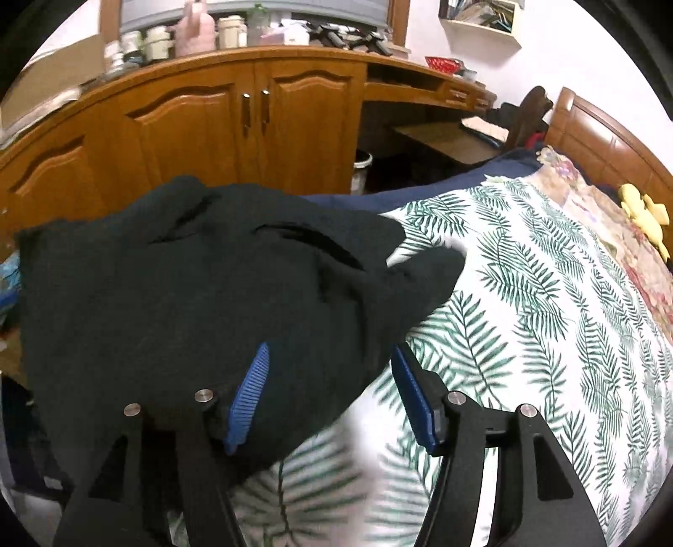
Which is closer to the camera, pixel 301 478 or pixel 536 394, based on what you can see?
pixel 301 478

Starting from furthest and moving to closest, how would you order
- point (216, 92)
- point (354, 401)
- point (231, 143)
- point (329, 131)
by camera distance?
point (329, 131) → point (231, 143) → point (216, 92) → point (354, 401)

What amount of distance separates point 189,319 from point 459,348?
22.8cm

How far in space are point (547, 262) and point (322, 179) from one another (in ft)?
2.559

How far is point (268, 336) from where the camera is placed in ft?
0.504

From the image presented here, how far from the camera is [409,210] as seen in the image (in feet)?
1.200

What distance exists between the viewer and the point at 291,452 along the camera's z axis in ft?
0.469

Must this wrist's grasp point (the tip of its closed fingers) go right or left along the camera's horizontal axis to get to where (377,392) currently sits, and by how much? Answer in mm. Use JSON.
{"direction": "right", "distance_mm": 36}

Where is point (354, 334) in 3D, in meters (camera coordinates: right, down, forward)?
(0.016, 0.036, 0.168)

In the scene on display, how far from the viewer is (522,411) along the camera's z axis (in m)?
0.061

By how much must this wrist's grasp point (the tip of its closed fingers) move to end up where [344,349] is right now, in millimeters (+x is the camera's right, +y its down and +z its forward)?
(8, 8, 32)

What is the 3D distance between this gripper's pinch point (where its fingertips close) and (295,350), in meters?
0.033

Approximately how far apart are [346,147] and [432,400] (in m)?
0.935

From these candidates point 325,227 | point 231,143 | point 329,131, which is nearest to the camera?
point 325,227

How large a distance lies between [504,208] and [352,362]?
472 mm

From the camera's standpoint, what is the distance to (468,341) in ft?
0.734

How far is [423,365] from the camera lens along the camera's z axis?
0.669 ft

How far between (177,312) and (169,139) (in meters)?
0.592

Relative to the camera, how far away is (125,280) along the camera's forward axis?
14.4 centimetres

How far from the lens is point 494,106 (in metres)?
1.208

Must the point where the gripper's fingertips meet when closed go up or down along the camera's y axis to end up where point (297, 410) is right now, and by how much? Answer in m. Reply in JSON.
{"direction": "down", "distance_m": 0.042}

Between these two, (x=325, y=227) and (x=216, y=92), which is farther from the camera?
(x=216, y=92)

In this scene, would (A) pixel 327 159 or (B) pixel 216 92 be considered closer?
(B) pixel 216 92

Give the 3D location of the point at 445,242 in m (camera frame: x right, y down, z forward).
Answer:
(0.157, -0.050, 0.324)

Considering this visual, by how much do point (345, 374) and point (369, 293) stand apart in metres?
0.058

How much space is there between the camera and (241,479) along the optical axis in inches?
4.83

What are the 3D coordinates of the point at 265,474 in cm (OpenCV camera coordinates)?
(-4.3, 13.0, 13.2)
